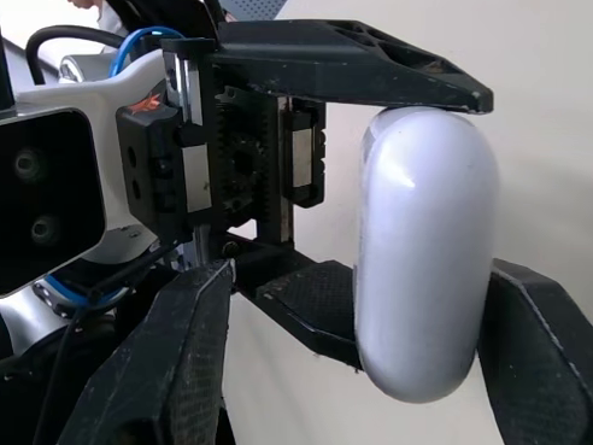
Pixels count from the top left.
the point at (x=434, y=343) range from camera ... 76mm
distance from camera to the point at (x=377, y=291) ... 77mm
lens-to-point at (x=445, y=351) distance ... 77mm
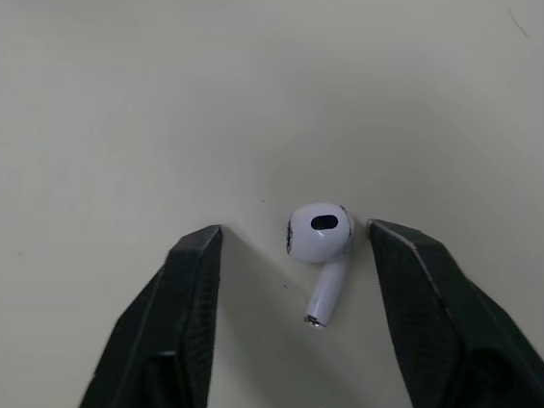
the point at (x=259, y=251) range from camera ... 102mm
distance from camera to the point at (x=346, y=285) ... 100mm
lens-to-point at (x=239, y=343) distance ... 98mm
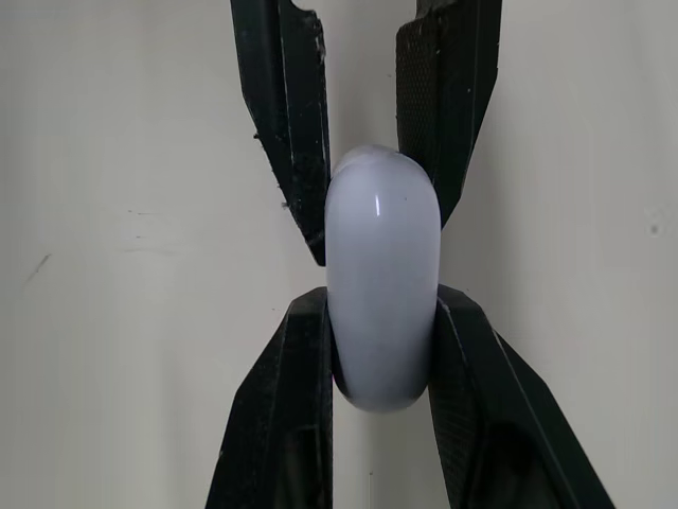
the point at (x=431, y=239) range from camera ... 74mm
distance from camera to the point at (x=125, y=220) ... 187mm
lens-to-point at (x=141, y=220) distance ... 187mm
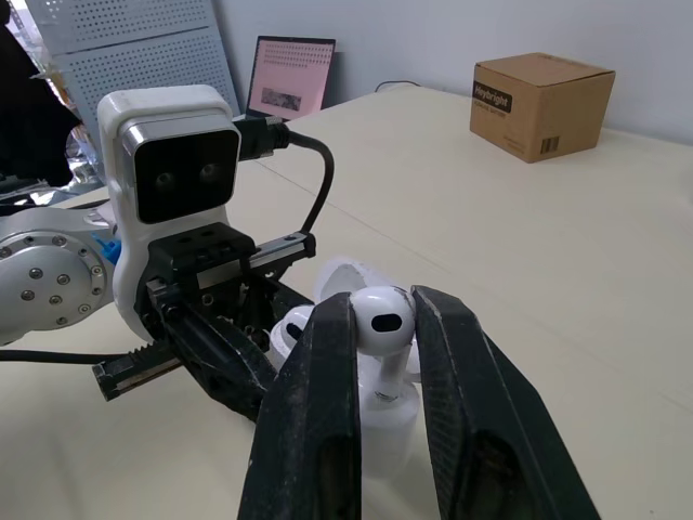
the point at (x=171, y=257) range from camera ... 167mm
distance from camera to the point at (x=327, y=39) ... 922mm
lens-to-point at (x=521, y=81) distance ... 482mm
